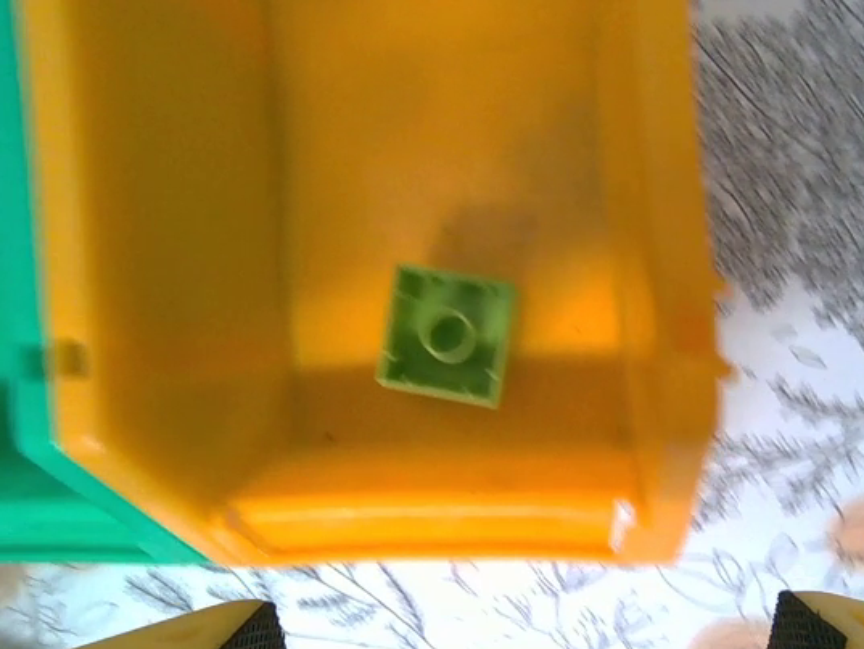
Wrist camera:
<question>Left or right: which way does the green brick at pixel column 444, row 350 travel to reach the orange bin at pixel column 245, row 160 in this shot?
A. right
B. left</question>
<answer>B</answer>
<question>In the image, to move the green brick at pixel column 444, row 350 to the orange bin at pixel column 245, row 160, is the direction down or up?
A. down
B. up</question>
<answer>B</answer>
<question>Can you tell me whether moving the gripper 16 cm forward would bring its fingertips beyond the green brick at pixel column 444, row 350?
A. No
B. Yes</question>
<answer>B</answer>
